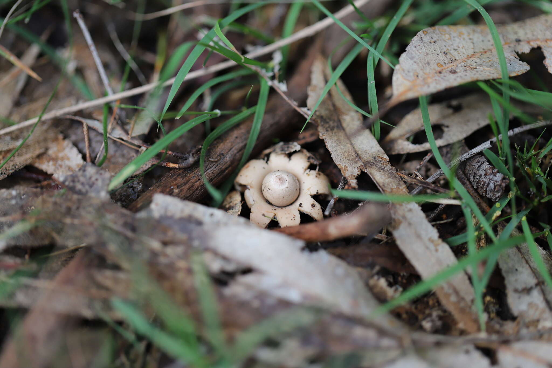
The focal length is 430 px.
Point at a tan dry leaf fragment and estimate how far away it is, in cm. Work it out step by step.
Location: (388, 182)
Opposite edges: (311, 72), (477, 328)
Span in pixels = sqrt((477 - 311)^2 + (328 - 72)^2) = 305 px
Actual span: about 9.2 cm
Depth = focal length * actual span / span in pixels = 430 * 9.2 / 305 = 13.0 cm
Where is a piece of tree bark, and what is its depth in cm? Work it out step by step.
Location: (238, 142)
Opposite edges: (132, 210), (320, 46)
Span in pixels = sqrt((320 - 132)^2 + (210 - 46)^2) = 249 px
Actual span: about 8.5 cm
Depth = focal length * actual span / span in pixels = 430 * 8.5 / 249 = 14.7 cm
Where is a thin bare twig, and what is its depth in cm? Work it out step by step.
Location: (93, 51)
Opposite edges: (76, 10), (111, 95)
Span in pixels = sqrt((111 - 76)^2 + (95 - 10)^2) = 92 px
Actual span: about 3.6 cm
Depth = focal length * actual span / span in pixels = 430 * 3.6 / 92 = 16.8 cm
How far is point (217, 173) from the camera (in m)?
0.139
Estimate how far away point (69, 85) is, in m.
0.172
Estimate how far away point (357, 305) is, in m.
0.100
